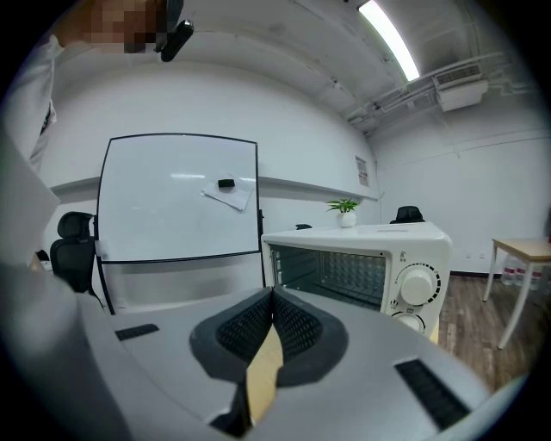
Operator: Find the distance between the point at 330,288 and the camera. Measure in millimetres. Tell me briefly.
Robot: Close to 440 millimeters.
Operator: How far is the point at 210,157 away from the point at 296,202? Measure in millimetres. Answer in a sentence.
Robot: They're about 1015 millimeters apart.
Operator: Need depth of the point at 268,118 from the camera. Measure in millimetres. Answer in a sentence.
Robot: The camera is 1209 millimeters from the point at 268,118.
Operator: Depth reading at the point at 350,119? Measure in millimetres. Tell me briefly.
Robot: Somewhere near 1968 millimeters.
